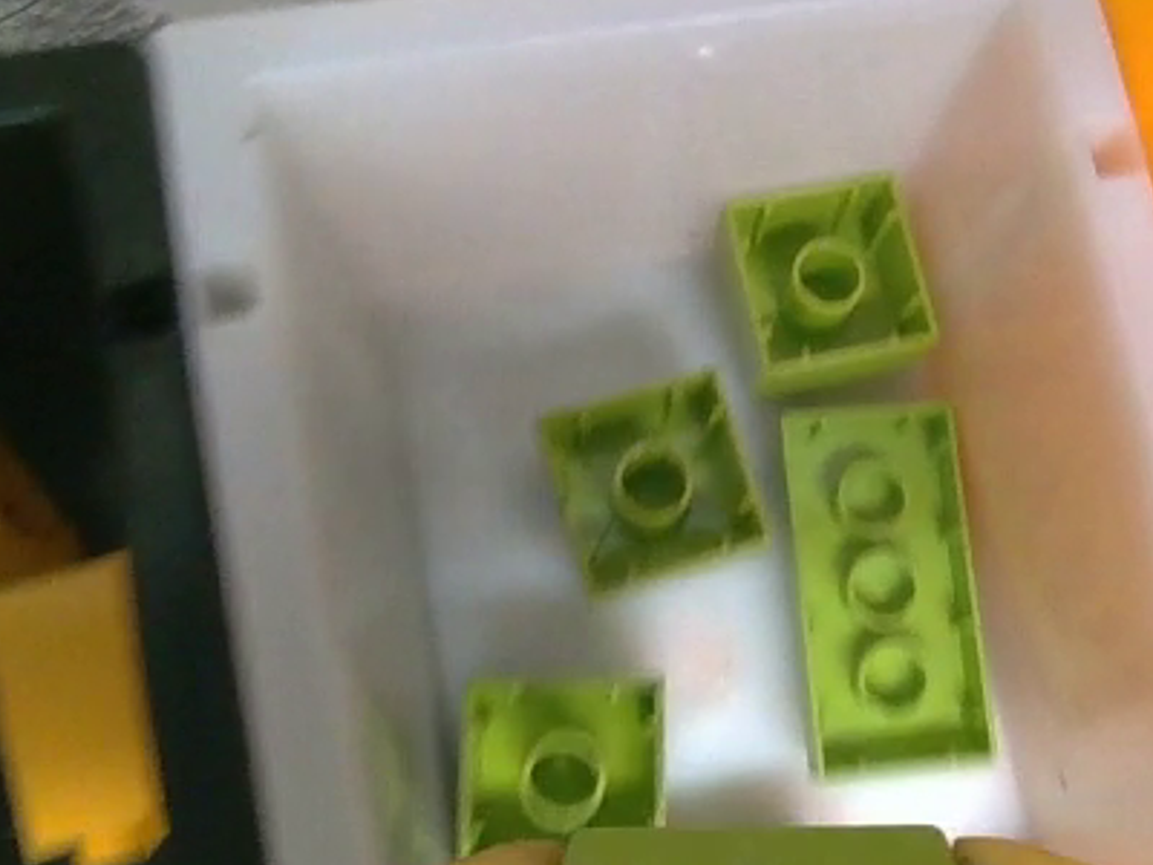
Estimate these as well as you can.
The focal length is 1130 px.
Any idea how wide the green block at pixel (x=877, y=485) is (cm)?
About 3.0 centimeters
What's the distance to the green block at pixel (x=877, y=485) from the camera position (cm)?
About 20.1 centimeters
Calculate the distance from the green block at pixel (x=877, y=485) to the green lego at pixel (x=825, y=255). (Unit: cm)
About 4.1 centimeters
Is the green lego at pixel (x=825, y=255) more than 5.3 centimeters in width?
No
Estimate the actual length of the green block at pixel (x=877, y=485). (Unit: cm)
About 6.2 centimeters
